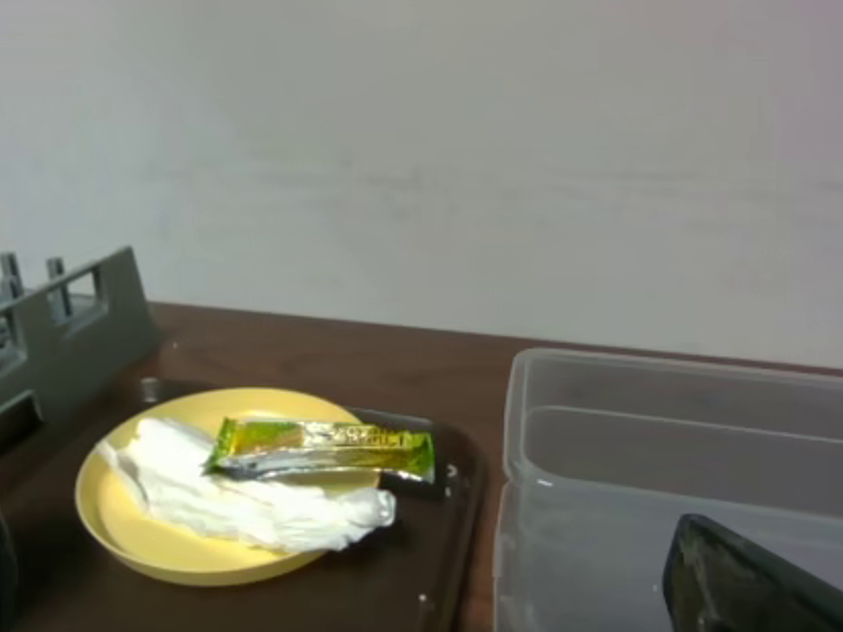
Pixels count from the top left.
<question>Would rotating the camera to the left push the yellow-green snack wrapper further from the centre of view?
A) yes
B) no</question>
<answer>B)</answer>
<question>If a tool sits on the left side of the yellow-green snack wrapper in the camera's view and pushes it sideways, will the yellow-green snack wrapper move away from the gripper?
A) no
B) yes</question>
<answer>A)</answer>
